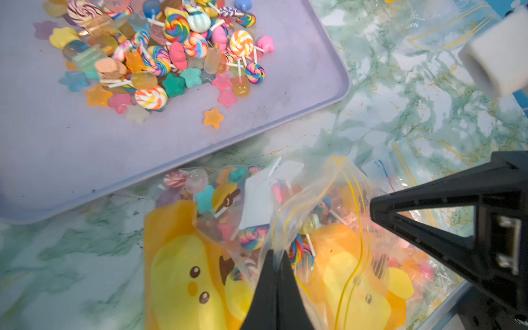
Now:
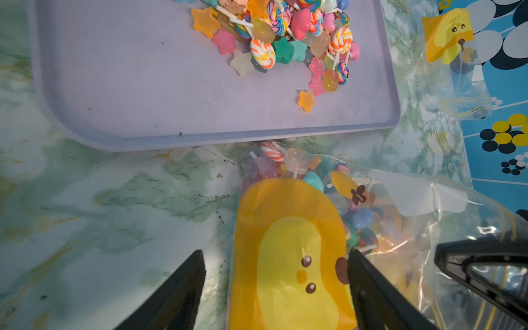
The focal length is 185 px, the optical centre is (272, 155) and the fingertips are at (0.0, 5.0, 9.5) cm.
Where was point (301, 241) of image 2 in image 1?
[187, 256]
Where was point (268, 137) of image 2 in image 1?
[175, 165]
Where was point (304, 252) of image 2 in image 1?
[192, 264]
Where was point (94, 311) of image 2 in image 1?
out of view
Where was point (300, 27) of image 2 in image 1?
[176, 60]
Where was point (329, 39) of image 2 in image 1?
[228, 49]
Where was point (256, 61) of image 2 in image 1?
[144, 107]
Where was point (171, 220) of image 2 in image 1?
[98, 259]
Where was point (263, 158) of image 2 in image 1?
[168, 187]
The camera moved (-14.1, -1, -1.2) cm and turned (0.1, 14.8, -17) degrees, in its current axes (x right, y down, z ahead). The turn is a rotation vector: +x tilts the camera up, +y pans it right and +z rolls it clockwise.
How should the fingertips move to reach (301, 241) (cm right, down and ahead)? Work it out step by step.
In image 1: (187, 256)
Lens distortion: small
With the camera's turn undone = (187, 256) rotated by (-0.1, -14.8, 17) degrees = (86, 234)
Shift in x = 86 − 301 = -215 px
Pixels from centre = 86 − 272 = -186 px
Depth = (focal length × move right − pixels from centre × move ahead) ÷ shift = (185 × (-14.1) − (-186) × (-1.2)) ÷ (-215) = (-2608.5 − 223.2) ÷ (-215) = -2831.7 ÷ (-215) = 13.2 cm
Right of the camera ≈ 2.1 cm
Down from the camera ≈ 5.8 cm
From the fingertips = (right, down, depth) − fingertips = (2.1, 5.8, 13.2) − (0.0, 5.0, 9.5) = (2.1, 0.8, 3.7) cm
Between the fingers? no
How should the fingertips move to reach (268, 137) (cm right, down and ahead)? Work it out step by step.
In image 1: (175, 165)
Lens distortion: small
With the camera's turn undone = (175, 165) rotated by (-0.1, -14.8, 17) degrees = (105, 125)
Shift in x = 105 − 268 = -163 px
Pixels from centre = 105 − 272 = -167 px
Depth = (focal length × move right − pixels from centre × move ahead) ÷ shift = (185 × (-14.1) − (-167) × (-1.2)) ÷ (-163) = (-2608.5 − 200.4) ÷ (-163) = -2808.9 ÷ (-163) = 17.2 cm
Right of the camera ≈ -0.4 cm
Down from the camera ≈ -1.5 cm
From the fingertips = (right, down, depth) − fingertips = (-0.4, -1.5, 17.2) − (0.0, 5.0, 9.5) = (-0.4, -6.5, 7.7) cm
Between the fingers? no
